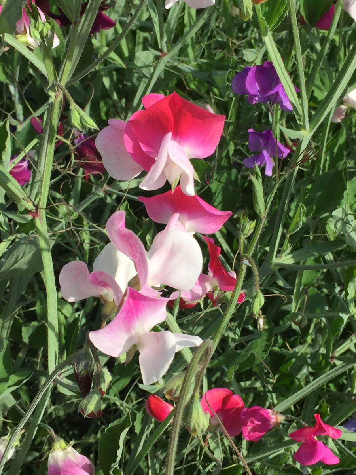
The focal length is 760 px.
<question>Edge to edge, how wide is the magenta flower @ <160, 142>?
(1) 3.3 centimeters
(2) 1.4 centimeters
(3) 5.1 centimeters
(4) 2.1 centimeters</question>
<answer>3</answer>
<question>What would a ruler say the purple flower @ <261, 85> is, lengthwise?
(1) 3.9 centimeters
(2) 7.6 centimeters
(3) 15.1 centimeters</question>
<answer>1</answer>
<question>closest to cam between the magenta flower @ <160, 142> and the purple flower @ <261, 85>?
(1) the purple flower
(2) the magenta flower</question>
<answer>2</answer>
